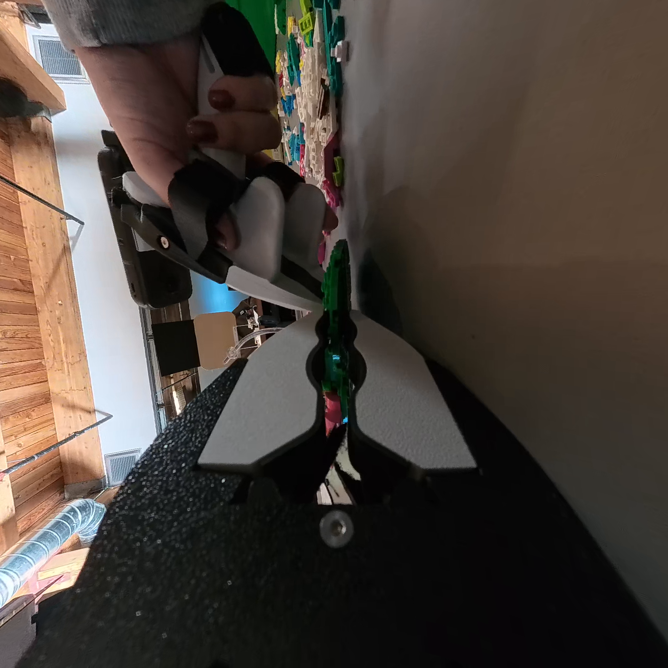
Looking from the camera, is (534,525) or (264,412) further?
(264,412)

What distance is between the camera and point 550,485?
0.060 m

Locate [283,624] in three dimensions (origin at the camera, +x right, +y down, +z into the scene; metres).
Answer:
(-0.007, 0.041, 0.040)

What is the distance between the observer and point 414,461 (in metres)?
0.064

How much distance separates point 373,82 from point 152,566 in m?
0.175

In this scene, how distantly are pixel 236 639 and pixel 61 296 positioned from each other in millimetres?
4614

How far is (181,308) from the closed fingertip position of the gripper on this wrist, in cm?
432.7

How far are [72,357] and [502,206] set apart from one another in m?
4.575

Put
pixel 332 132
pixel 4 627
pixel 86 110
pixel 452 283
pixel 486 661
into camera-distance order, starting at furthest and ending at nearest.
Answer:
pixel 86 110, pixel 4 627, pixel 332 132, pixel 452 283, pixel 486 661

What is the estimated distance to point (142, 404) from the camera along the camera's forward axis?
361.2 cm

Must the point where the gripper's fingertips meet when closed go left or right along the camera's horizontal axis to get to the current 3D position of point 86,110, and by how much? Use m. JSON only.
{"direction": "left", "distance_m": 3.025}

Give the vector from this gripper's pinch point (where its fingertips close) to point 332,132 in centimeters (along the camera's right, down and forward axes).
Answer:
(-0.1, -12.0, 3.6)

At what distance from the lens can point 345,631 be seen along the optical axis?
0.128ft

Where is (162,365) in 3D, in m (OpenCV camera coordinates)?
(-0.921, 0.168, 1.509)

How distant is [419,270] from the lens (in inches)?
4.18

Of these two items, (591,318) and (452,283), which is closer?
(591,318)

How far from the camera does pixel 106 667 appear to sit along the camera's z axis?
0.118ft

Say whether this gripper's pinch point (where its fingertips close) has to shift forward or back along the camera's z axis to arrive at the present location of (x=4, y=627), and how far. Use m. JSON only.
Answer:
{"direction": "forward", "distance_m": 0.386}

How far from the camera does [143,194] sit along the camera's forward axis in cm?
16.0

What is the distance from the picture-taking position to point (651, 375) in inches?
1.70

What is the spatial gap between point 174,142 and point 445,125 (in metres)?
0.134

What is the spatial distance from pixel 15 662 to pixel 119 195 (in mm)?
946

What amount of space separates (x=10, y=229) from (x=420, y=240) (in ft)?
15.507

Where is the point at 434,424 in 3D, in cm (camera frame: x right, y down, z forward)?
(2.6, 2.4, 7.3)

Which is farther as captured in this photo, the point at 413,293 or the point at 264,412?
the point at 413,293

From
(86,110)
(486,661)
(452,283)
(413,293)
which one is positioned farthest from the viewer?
(86,110)

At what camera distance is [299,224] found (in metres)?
0.174
